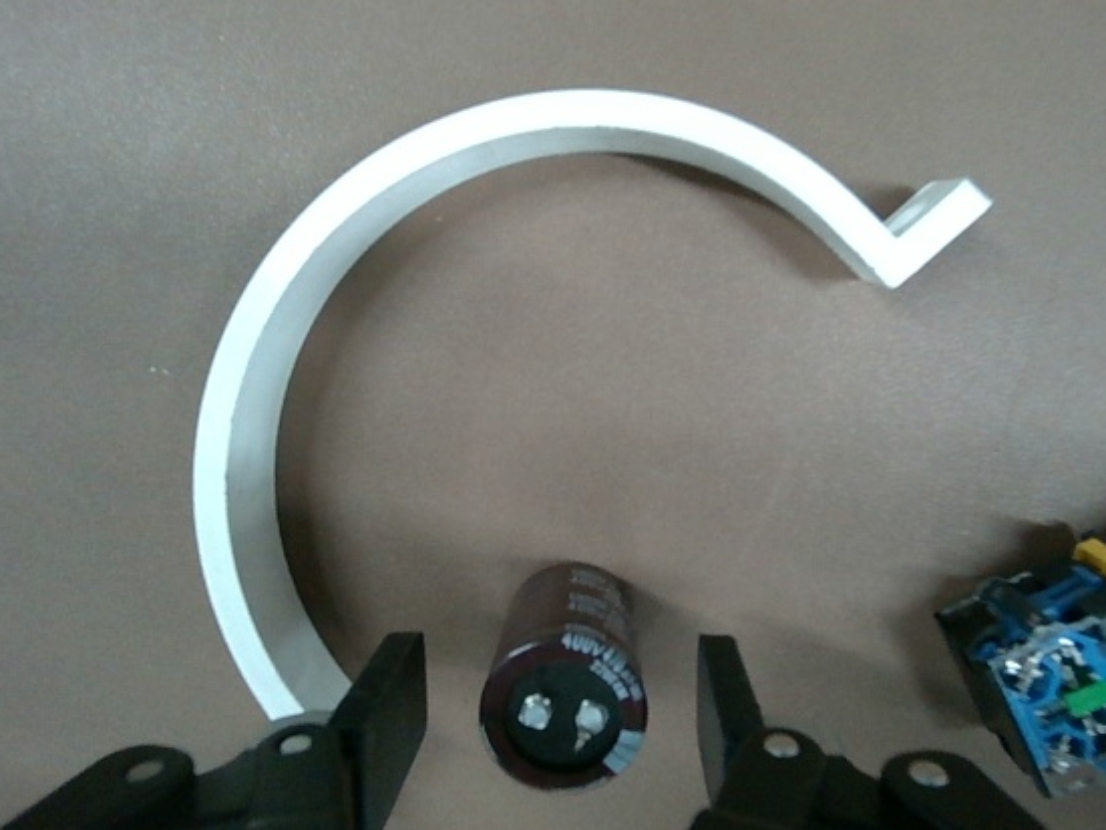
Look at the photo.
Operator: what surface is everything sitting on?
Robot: a plain brownish-grey surface
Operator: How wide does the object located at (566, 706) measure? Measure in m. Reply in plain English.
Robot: From the image, the width of the object located at (566, 706) is estimated at 0.028 meters.
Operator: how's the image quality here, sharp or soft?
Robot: It's a bit soft and grainy, but the main shapes are clear.
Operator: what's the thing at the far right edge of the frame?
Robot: a blue circuit board with components
